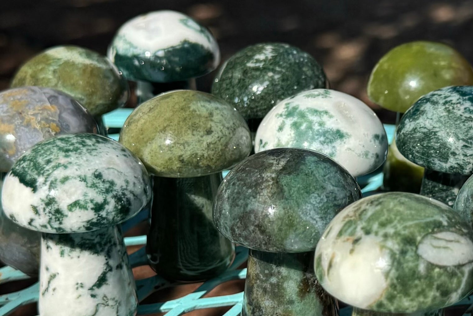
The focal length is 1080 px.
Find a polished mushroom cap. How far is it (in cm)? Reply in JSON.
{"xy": [398, 254], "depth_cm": 24.3}
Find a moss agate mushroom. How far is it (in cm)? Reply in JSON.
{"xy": [398, 301], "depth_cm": 24.4}
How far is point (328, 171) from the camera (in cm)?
27.1
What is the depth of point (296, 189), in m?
0.265
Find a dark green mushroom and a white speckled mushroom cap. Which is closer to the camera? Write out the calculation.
Dark green mushroom: at (285, 246), depth ≈ 26.5 cm
White speckled mushroom cap: at (326, 129), depth ≈ 30.2 cm
Comparison: 26.5 < 30.2
Closer: dark green mushroom
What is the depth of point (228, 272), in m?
0.343
